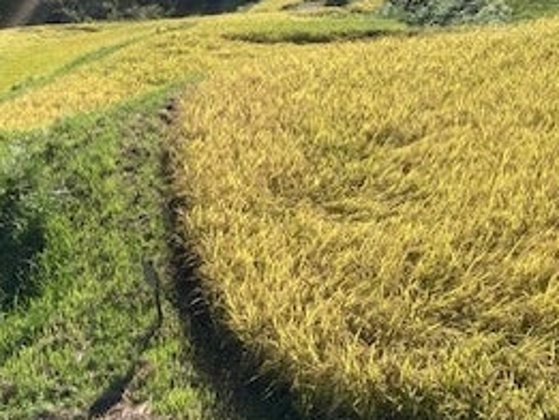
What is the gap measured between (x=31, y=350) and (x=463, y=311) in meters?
4.06

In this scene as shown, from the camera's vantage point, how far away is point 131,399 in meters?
8.33

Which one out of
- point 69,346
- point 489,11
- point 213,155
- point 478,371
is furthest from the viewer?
point 489,11

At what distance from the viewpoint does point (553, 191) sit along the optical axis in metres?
9.92

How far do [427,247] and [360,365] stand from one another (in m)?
1.88

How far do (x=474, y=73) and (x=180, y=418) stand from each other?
868 cm

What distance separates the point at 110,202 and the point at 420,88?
16.6 feet

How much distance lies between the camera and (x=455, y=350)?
296 inches

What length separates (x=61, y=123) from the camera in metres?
14.6

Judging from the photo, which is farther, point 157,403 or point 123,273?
point 123,273

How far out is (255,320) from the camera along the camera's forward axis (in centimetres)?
845

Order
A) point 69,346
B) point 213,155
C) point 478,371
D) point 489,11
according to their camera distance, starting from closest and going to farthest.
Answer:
1. point 478,371
2. point 69,346
3. point 213,155
4. point 489,11

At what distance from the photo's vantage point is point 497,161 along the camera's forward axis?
1093 cm

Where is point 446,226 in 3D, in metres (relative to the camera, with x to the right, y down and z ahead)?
(1.73, 0.18, 9.48)

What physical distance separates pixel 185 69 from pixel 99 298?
627 inches

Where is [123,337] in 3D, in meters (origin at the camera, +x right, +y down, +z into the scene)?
(-1.43, 1.17, 9.24)

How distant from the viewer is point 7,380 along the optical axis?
885 centimetres

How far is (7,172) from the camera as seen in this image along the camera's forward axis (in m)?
12.3

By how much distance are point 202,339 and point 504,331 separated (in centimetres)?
290

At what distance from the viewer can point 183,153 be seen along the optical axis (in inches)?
493

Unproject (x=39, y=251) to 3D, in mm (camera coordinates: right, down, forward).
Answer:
(-2607, 424, 10948)

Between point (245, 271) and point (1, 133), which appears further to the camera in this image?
point (1, 133)

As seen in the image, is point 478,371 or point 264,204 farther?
point 264,204
